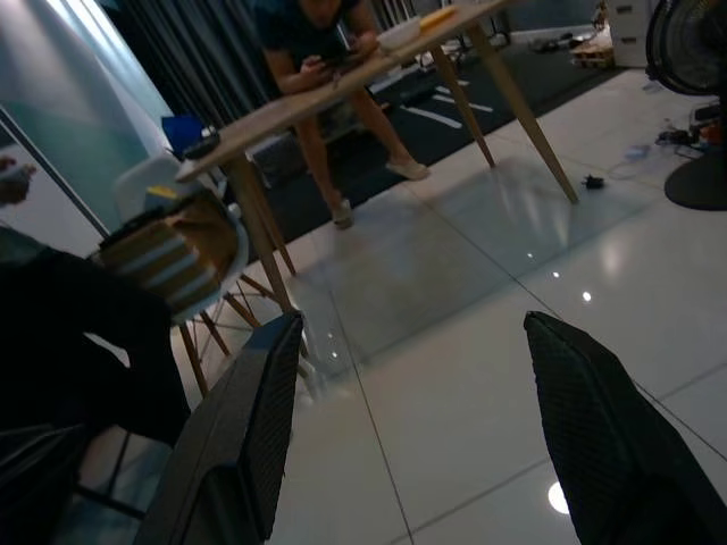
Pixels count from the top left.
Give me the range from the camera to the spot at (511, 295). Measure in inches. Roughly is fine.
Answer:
I'd say 53 in.
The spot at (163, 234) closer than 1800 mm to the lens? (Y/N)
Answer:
Y.
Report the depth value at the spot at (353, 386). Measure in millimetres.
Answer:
Maybe 1329 mm.
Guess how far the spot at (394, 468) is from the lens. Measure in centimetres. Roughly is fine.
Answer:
Depth: 105 cm.
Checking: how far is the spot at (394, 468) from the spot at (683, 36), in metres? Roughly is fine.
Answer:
Close to 1.27 m.
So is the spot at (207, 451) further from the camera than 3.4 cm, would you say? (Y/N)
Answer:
Y.
